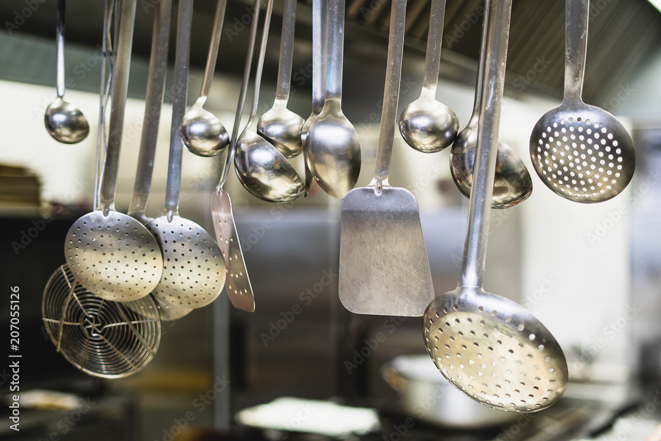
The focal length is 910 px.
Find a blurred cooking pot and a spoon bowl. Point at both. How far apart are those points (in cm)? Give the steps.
Blurred cooking pot: at (437, 396), depth ≈ 201.3 cm
Spoon bowl: at (65, 122), depth ≈ 106.8 cm
Gap in the image plane ≈ 74.2 cm
Depth gap = 201.3 - 106.8 = 94.5 cm
Total distance = √(gap in the image plane² + depth gap²) = √(74.2² + 94.5²) = 120.1 cm
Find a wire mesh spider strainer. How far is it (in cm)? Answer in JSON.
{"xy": [98, 328], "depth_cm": 111.6}
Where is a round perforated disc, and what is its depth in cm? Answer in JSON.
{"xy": [495, 352], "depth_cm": 76.4}
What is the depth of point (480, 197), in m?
0.794
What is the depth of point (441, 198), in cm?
263.6
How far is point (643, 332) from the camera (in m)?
2.655
